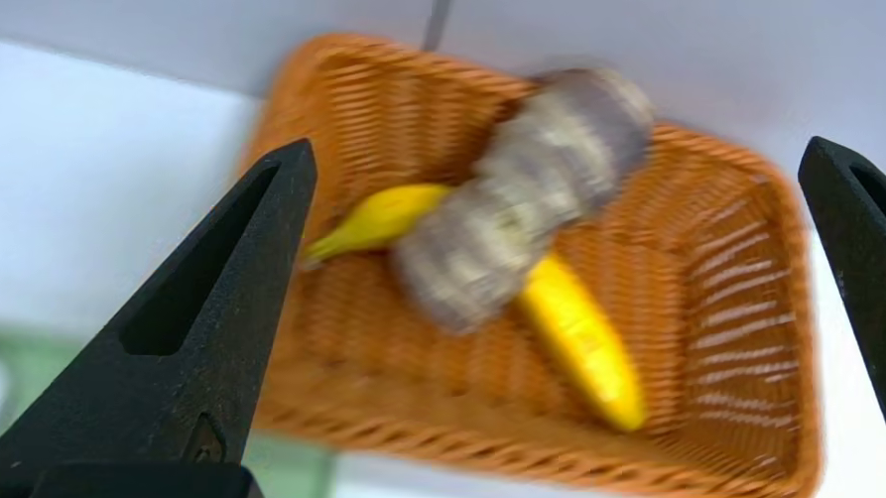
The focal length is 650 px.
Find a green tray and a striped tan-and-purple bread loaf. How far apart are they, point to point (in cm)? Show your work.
Green tray: pixel (286, 470), depth ≈ 31.3 cm
Striped tan-and-purple bread loaf: pixel (520, 203), depth ≈ 30.6 cm
Difference in the image plane ≈ 17.4 cm
Depth difference = 31.3 - 30.6 = 0.7 cm
Distance = sqrt(difference in the image plane^2 + depth difference^2) = sqrt(17.4^2 + 0.7^2) = 17.4 cm
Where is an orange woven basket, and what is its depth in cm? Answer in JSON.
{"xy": [799, 420], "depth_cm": 30.8}
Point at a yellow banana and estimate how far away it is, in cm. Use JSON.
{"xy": [582, 341], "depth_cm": 33.4}
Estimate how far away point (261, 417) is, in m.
0.25
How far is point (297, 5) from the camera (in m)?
0.33
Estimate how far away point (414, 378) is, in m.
0.34
